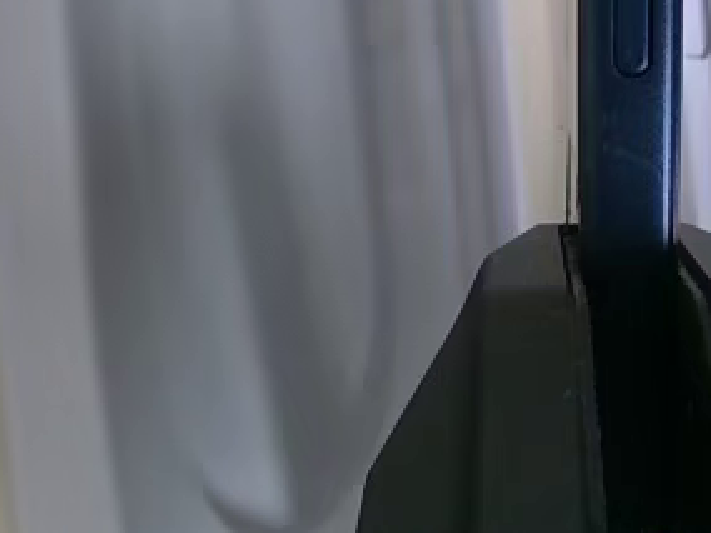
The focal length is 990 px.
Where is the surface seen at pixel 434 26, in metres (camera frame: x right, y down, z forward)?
(0.014, -0.042, 0.172)

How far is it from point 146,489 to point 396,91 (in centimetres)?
7.5

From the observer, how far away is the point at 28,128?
114mm

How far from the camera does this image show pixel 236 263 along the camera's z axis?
14.0cm

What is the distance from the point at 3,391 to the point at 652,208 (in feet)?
0.238

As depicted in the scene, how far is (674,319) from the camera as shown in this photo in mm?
82

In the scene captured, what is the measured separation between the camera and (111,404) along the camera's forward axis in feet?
0.406

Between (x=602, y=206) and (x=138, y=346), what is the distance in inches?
2.60

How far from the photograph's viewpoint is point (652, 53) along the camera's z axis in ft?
0.258

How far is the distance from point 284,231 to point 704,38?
0.629 feet

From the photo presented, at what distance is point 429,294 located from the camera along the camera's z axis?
0.174 meters

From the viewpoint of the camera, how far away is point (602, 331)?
3.29 inches

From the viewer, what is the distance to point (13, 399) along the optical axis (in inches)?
4.53

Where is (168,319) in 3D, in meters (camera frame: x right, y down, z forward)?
(-0.023, 0.006, 0.130)

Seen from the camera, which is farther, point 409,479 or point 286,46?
point 286,46

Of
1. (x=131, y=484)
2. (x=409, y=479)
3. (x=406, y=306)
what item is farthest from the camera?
(x=406, y=306)

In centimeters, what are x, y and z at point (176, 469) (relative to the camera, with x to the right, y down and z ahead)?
(-2.2, 2.5, 13.2)

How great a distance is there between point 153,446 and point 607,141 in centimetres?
7.3

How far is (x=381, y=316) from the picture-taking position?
0.165m

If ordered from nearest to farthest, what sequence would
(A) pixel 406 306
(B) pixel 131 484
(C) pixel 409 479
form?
(C) pixel 409 479 → (B) pixel 131 484 → (A) pixel 406 306

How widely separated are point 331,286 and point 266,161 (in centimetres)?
2.4

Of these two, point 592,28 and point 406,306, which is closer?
point 592,28

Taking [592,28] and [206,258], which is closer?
[592,28]
